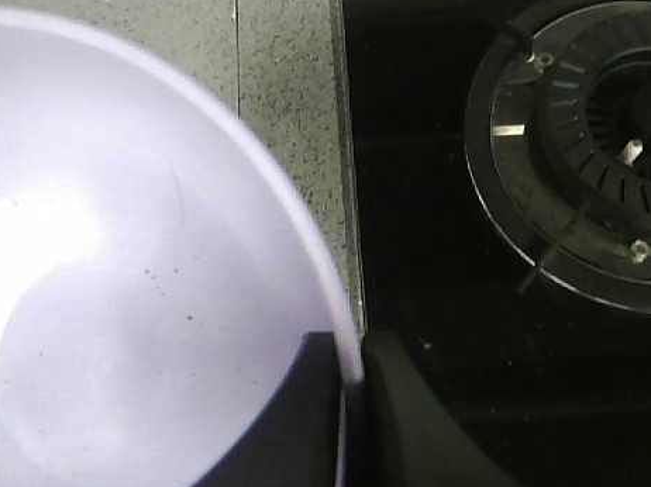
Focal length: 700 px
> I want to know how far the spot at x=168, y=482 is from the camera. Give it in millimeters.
154 millimeters
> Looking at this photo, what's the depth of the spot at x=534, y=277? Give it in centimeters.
32.7 centimeters
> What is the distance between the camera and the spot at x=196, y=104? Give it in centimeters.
12.9 centimeters
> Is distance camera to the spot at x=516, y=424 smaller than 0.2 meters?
no
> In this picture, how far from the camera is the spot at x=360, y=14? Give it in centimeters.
38.6 centimeters
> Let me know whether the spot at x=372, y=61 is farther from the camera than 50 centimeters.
no
